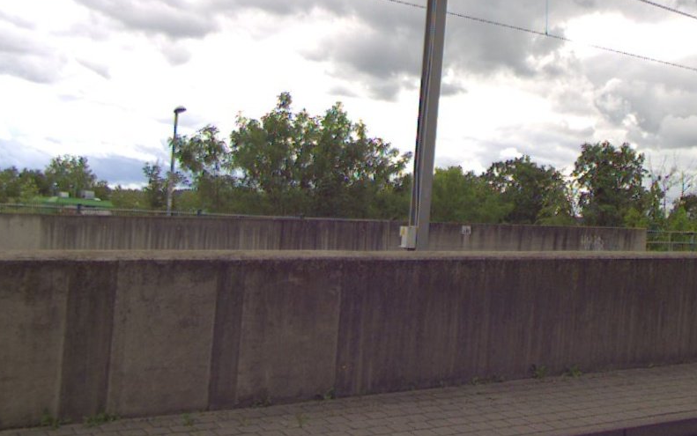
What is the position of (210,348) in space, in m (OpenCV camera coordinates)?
(-0.95, 0.86, 6.00)

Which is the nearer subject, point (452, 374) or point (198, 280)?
point (198, 280)

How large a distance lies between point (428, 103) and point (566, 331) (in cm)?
665

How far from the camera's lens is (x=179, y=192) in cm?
2969

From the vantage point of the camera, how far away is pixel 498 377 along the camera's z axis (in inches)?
283

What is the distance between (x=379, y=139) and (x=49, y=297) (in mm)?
26431

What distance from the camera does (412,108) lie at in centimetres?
1395

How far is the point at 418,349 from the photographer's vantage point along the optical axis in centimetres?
693

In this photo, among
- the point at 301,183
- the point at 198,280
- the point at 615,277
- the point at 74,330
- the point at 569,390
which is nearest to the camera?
the point at 74,330

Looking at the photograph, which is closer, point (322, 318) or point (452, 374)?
point (322, 318)

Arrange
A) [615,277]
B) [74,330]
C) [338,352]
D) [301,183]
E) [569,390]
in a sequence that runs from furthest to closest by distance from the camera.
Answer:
[301,183] > [615,277] > [569,390] > [338,352] > [74,330]

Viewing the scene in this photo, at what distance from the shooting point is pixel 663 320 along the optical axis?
27.8ft

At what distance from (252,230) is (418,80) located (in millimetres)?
5860

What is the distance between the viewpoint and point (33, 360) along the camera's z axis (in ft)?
17.7

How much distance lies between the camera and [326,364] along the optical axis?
6.50 m

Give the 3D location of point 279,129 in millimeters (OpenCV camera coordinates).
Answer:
(-2194, -2755, 28170)

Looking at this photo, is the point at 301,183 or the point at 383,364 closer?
the point at 383,364

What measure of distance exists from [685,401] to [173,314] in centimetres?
397

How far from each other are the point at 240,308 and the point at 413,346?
61.0 inches

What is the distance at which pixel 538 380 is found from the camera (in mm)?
7157

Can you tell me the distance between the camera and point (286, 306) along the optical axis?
631 centimetres

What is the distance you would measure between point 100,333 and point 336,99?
25137 millimetres

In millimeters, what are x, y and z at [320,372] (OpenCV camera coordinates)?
(-206, 1104, 6453)
